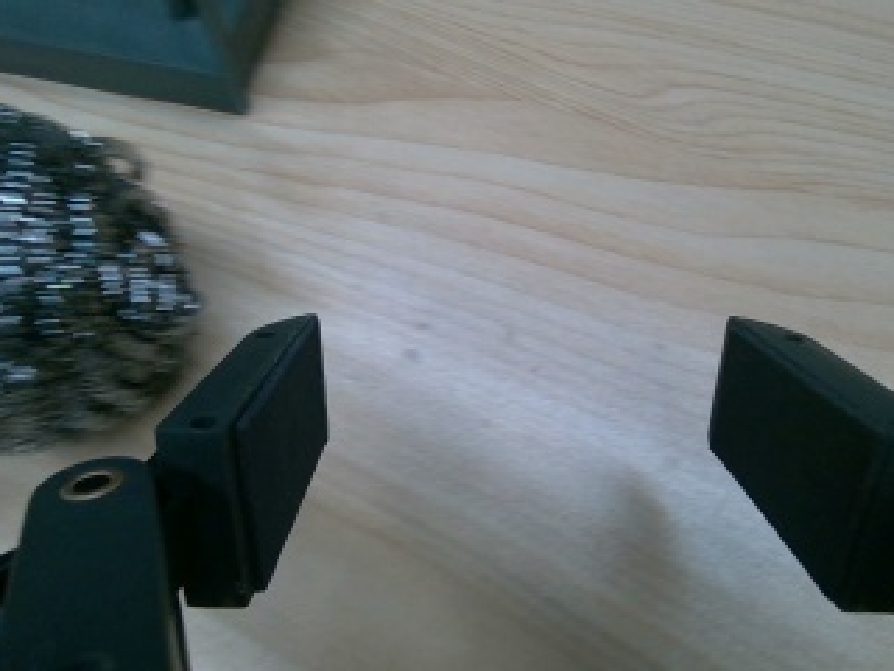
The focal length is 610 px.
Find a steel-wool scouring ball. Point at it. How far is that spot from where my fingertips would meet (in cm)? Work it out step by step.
Where the fingertips would meet: pixel (516, 370), depth ≈ 11.2 cm
Steel-wool scouring ball: pixel (9, 328), depth ≈ 9.7 cm
Forward = object depth - fingertip depth = 9.7 - 11.2 = -1.5 cm
Right of the fingertips ≈ -8.3 cm
Down from the fingertips ≈ -0.8 cm
Total distance = √(forward² + right² + down²) = √((-1.5)² + (-8.3)² + (-0.8)²) = 8.5 cm
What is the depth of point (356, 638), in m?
0.109
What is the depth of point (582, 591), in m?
0.112
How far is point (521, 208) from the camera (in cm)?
15.6
